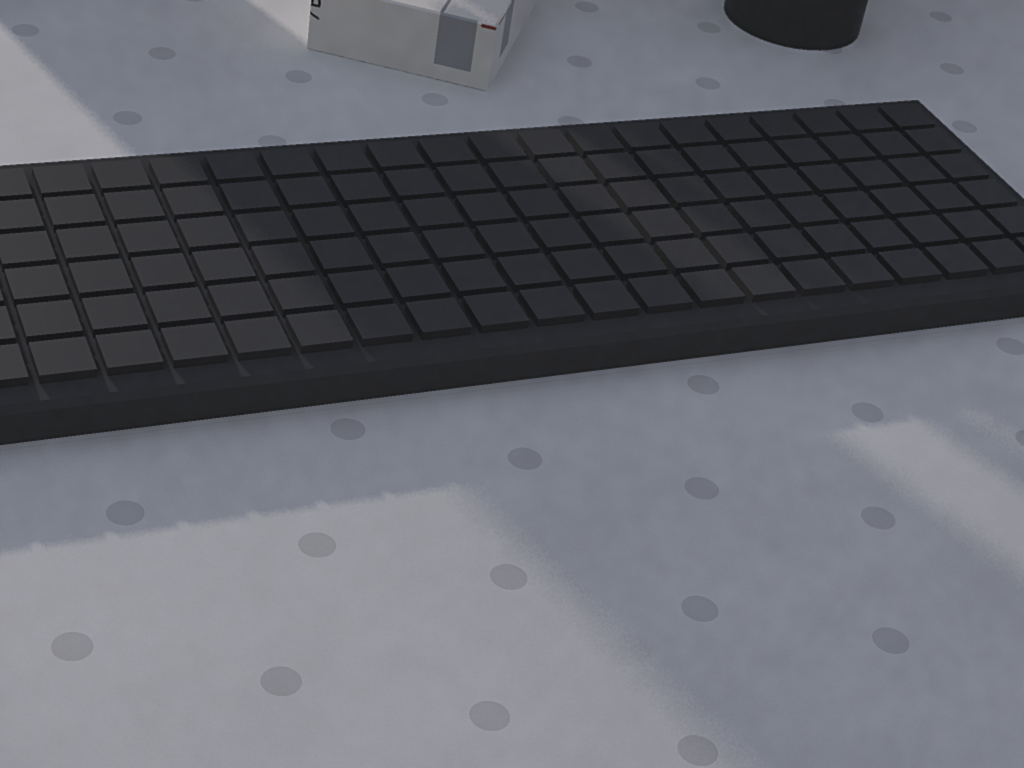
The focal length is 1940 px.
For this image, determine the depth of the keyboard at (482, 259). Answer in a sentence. From the lens, the keyboard at (482, 259) is about 62.0 cm away.
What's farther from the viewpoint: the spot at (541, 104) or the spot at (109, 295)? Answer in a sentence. Of the two, the spot at (541, 104) and the spot at (109, 295), the farther is the spot at (541, 104).
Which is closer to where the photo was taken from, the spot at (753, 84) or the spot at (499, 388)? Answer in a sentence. Of the spot at (753, 84) and the spot at (499, 388), the shallower in depth is the spot at (499, 388).
